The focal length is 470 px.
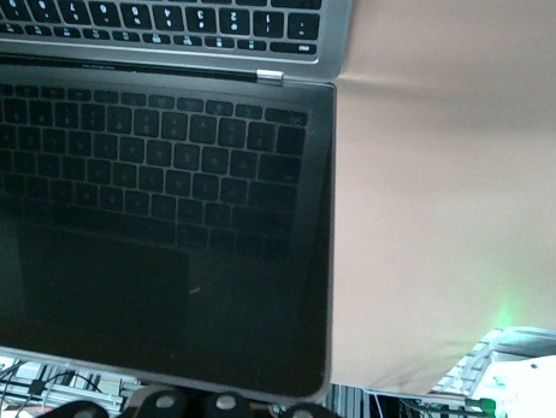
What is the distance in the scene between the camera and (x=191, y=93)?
0.887 feet

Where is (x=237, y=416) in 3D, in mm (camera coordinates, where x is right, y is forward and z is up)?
(-10, 111, -49)

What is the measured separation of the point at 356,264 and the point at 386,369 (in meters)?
0.264

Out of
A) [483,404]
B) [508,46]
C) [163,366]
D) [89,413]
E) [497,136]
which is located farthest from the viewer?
[483,404]

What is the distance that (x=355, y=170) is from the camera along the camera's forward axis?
34.7 centimetres

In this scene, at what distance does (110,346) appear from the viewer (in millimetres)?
146

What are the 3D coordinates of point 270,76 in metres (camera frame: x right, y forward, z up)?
(-0.005, 0.279, 0.080)

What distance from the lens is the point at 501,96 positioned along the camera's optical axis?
0.931ft

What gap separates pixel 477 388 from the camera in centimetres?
61.9

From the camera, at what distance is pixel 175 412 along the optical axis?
4.43 inches

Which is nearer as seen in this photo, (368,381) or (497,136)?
(497,136)

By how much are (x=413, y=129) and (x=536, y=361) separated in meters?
0.365

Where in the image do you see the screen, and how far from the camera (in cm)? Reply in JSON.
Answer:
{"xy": [117, 194], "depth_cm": 19.8}

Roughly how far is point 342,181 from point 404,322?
242mm

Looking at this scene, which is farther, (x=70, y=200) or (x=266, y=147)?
(x=266, y=147)

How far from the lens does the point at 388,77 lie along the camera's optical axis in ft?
0.922

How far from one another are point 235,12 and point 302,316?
0.171 m

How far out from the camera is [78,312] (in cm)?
15.5
